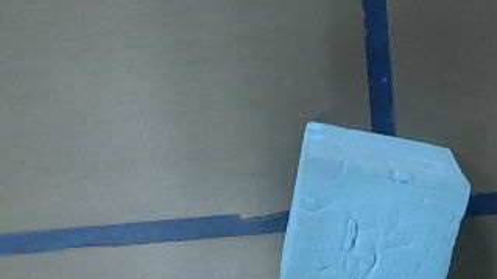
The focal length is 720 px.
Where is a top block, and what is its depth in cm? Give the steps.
Position in the image: (377, 206)
Edges: (290, 218), (452, 248)
Apparent size = √((452 − 290)² + (248 − 218)²) = 165 px
Real size ≈ 5.7 cm
Depth = focal length × real size ÷ apparent size = 720 × 5.7 ÷ 165 = 24.9 cm
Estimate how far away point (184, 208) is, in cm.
30.8
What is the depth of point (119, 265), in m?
0.312
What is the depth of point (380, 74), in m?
0.300
